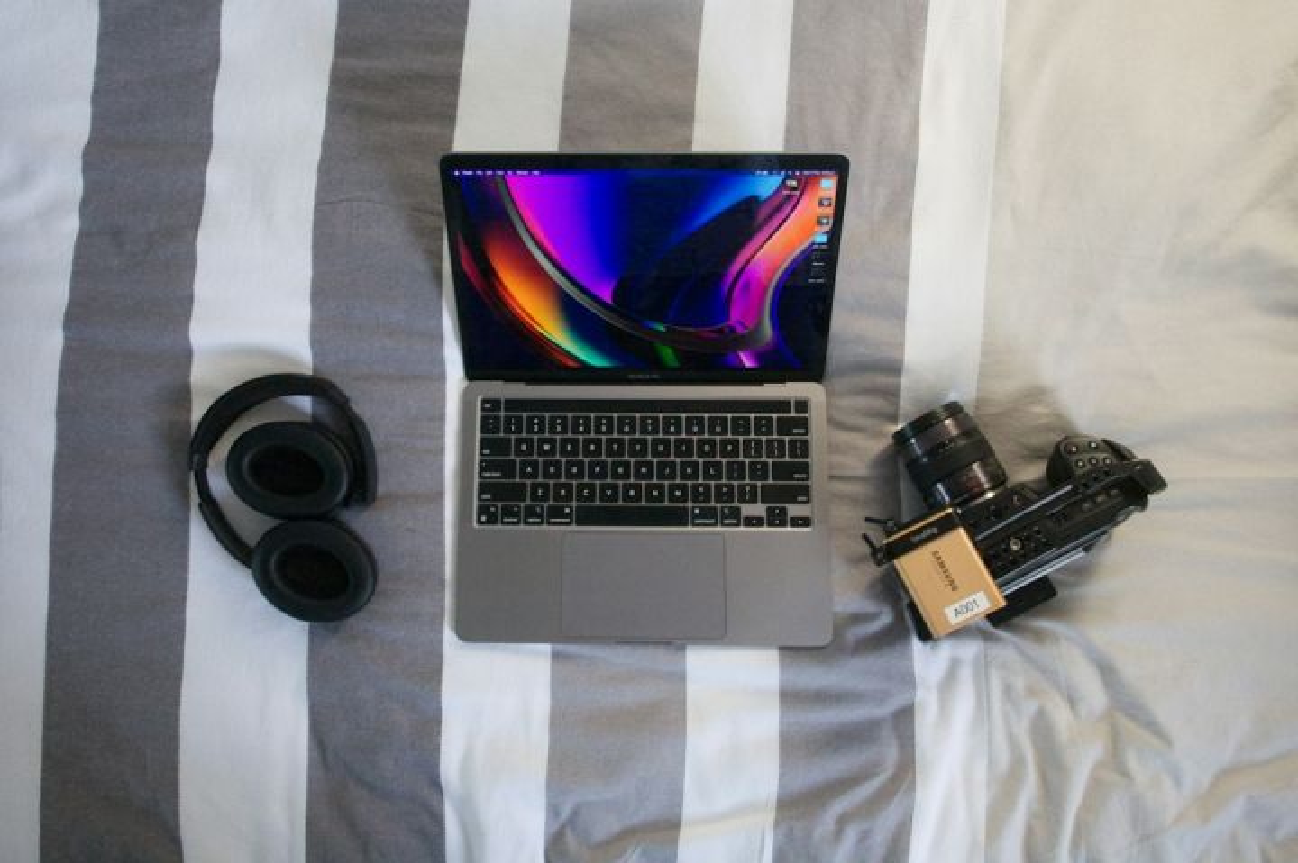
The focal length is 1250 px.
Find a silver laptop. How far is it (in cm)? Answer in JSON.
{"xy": [644, 395], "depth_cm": 101.9}
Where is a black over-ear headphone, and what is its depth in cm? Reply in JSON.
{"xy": [294, 496], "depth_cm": 100.0}
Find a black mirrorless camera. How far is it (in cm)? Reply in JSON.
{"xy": [1003, 514], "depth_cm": 95.8}
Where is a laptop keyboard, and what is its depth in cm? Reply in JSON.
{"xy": [644, 463], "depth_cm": 101.2}
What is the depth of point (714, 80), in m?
1.06
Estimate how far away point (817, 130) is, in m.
1.05
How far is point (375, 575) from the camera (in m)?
1.00
